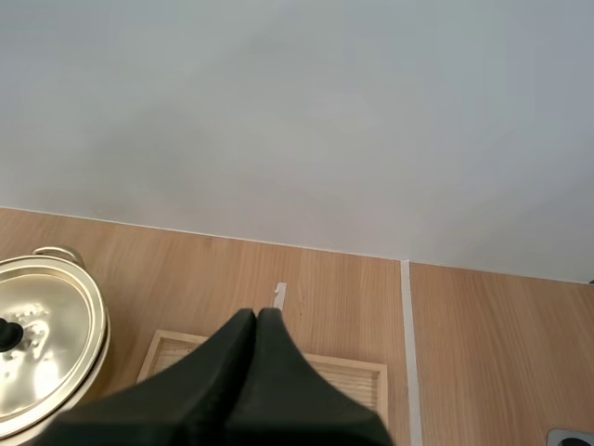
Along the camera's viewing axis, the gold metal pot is 34.7 cm out.
